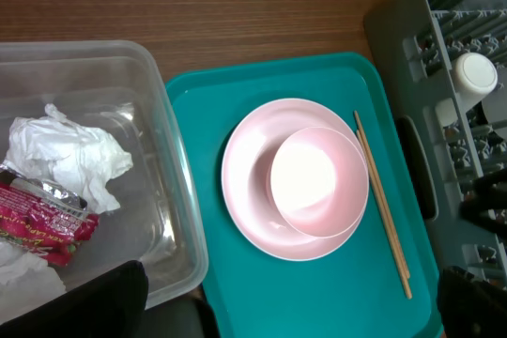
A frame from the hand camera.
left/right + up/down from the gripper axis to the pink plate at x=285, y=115 left by 0.9 cm, down by 3.0 cm
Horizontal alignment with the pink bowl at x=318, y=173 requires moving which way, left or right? right
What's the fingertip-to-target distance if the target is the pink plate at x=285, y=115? approximately 28.3 cm
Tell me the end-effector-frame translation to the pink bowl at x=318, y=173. right by 3.1 cm, down by 9.7 cm, forward by 26.4 cm
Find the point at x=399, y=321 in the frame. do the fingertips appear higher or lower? higher
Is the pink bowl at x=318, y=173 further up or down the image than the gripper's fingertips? up
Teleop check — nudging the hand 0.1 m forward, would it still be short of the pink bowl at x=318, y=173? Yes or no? yes
